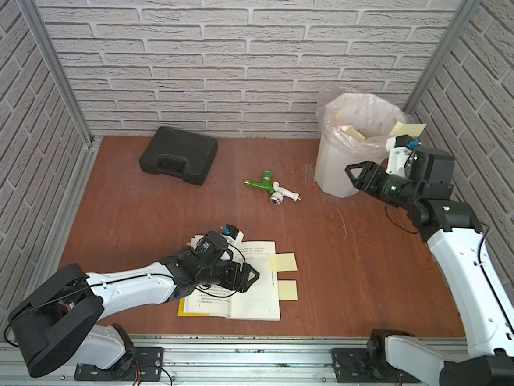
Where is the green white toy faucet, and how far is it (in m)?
(267, 182), 1.078 m
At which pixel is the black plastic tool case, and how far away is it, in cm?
(189, 156), 108.9 cm
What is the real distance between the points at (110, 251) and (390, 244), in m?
0.837
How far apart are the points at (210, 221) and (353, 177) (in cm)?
46.8
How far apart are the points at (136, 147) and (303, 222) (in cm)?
67.8
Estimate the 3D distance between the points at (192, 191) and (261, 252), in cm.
31.9
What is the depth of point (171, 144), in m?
1.145
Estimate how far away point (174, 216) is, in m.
1.014
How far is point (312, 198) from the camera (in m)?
1.064
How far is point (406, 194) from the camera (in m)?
0.610
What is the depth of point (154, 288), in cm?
56.5
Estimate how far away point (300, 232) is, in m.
0.991
